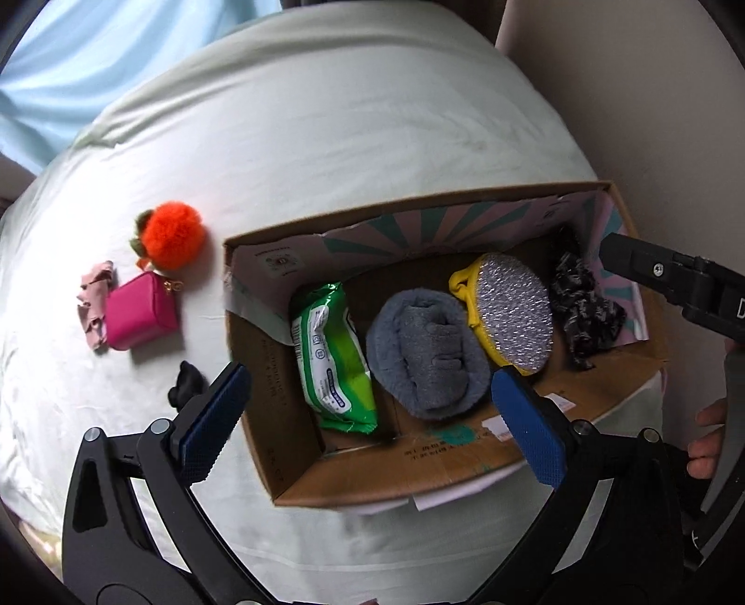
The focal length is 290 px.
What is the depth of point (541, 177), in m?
0.280
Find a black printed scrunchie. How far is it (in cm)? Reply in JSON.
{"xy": [582, 310], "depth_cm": 19.4}
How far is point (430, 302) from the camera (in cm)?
19.1
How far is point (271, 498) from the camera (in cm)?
12.5
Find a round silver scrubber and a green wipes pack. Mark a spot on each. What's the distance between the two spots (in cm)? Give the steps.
Round silver scrubber: pixel (512, 312), depth ≈ 19.2 cm
Green wipes pack: pixel (333, 361), depth ≈ 18.3 cm
Gap in the image plane ≈ 13.3 cm
Depth gap = 19.2 - 18.3 = 0.9 cm
Total distance = √(gap in the image plane² + depth gap²) = √(13.3² + 0.9²) = 13.3 cm
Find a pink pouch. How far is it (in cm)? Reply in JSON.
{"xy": [140, 317], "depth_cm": 21.2}
